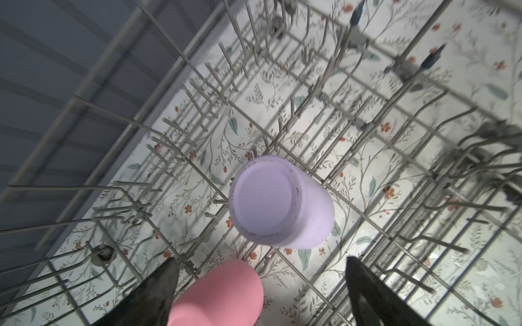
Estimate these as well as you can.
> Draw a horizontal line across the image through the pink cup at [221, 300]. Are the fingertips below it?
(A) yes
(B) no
B
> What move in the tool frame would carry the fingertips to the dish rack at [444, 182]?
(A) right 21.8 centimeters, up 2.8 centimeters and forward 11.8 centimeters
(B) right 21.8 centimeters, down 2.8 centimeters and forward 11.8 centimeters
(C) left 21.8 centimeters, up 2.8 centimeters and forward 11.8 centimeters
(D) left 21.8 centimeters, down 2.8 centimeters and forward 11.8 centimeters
B
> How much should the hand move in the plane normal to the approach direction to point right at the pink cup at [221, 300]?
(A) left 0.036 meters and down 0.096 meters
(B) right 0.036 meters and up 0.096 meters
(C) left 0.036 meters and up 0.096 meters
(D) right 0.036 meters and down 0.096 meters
A
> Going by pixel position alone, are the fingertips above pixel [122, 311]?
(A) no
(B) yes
B
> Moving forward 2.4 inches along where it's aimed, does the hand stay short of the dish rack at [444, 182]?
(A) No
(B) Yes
B
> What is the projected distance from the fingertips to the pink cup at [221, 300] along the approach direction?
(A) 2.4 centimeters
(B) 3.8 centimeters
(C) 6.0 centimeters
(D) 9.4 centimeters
B
